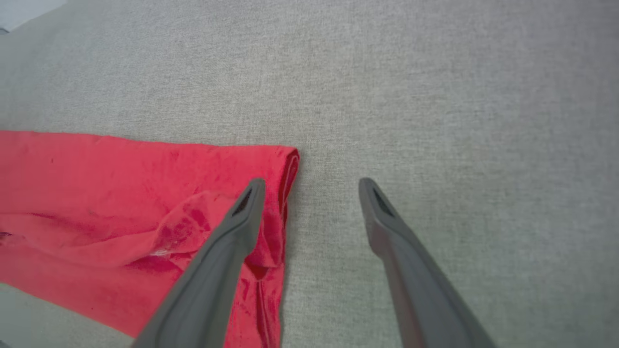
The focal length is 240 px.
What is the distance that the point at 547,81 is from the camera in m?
0.13

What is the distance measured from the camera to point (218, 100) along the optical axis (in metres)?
0.18

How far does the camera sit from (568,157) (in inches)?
4.70

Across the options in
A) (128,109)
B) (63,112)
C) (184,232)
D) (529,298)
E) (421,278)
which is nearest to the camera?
(421,278)

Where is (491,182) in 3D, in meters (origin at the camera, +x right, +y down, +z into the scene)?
(0.100, 0.007, 0.126)

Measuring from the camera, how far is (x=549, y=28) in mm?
138

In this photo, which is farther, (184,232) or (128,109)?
(128,109)

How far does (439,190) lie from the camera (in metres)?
0.13

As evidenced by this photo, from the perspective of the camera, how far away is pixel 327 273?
13.7 cm

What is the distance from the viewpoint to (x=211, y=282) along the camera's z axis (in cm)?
6.2

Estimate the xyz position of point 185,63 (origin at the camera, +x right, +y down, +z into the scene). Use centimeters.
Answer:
(-10.7, -9.4, 20.7)

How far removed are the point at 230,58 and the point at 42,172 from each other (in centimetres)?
21.8

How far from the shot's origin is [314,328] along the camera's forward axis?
13.4 centimetres

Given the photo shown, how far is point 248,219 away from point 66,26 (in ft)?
1.53

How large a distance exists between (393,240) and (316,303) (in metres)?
0.09

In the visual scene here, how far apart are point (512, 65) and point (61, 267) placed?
36.6cm

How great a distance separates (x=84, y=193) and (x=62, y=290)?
0.269 ft

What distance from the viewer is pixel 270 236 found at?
0.14 m

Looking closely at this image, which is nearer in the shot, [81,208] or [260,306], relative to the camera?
[260,306]

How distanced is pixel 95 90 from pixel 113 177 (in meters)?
0.12

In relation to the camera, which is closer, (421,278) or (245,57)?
(421,278)

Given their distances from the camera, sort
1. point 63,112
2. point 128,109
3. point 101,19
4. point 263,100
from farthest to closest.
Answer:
point 101,19 > point 63,112 > point 128,109 > point 263,100

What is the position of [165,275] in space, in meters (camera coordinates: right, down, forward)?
(-0.100, 0.074, 0.163)
